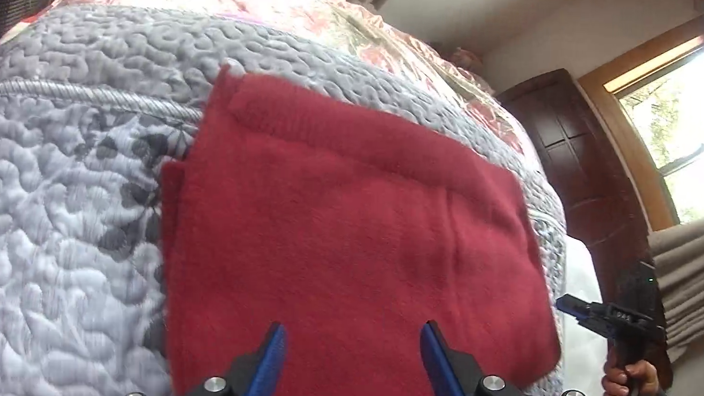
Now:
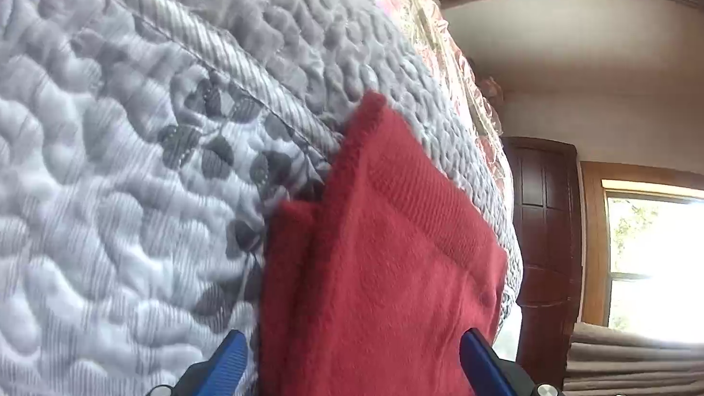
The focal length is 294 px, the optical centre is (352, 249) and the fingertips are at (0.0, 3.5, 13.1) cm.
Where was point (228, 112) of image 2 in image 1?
[112, 123]
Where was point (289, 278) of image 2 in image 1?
[175, 213]
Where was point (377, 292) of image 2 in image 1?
[281, 213]
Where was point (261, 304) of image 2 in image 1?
[160, 242]
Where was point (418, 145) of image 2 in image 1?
[303, 89]
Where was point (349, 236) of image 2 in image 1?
[219, 167]
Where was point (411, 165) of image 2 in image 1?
[290, 103]
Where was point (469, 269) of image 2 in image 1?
[444, 186]
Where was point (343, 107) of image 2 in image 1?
[206, 90]
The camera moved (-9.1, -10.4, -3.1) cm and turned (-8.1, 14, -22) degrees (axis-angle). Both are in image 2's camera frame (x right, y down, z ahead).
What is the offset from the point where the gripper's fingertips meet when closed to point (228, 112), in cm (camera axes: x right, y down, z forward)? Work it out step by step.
Same point in image 1: (112, 123)
Lens distortion: too large to triangulate
Depth by eye ≈ 11.3 cm
Right of the camera ≈ -5.6 cm
Down from the camera ≈ -6.1 cm
Offset = (right, down, depth) - fingertips = (-5.6, -6.1, 11.3) - (0.0, 3.5, 13.1) = (-5.6, -9.6, -1.8) cm
Would the fingertips close on that exact spot? no
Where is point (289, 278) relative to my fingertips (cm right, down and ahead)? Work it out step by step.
Same point in image 1: (175, 213)
Lens distortion: too large to triangulate
Depth by eye ≈ 15.2 cm
Right of the camera = (x - centre x) · depth / focal length = (289 - 352) · 15.2 / 294 = -3.3 cm
Down from the camera = (y - centre y) · depth / focal length = (278 - 249) · 15.2 / 294 = 1.5 cm
Offset = (right, down, depth) - fingertips = (-3.3, 1.5, 15.2) - (0.0, 3.5, 13.1) = (-3.3, -2.0, 2.1) cm
Would the fingertips close on that exact spot? no
